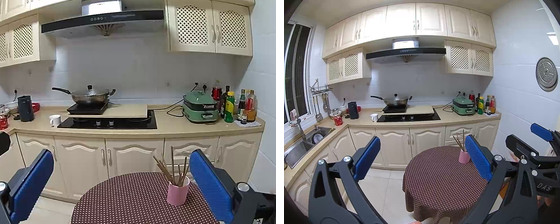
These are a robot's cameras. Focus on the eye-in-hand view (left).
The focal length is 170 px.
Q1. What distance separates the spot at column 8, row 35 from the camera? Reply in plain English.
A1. Roughly 1.20 m.

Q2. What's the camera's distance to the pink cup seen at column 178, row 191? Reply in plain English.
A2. Maybe 0.59 m.

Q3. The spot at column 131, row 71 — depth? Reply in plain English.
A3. Approximately 1.58 m.

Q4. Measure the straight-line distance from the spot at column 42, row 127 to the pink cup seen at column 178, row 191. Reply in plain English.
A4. The distance is about 1.12 m.

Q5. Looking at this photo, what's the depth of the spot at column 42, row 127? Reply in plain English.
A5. Roughly 1.22 m from the viewpoint.

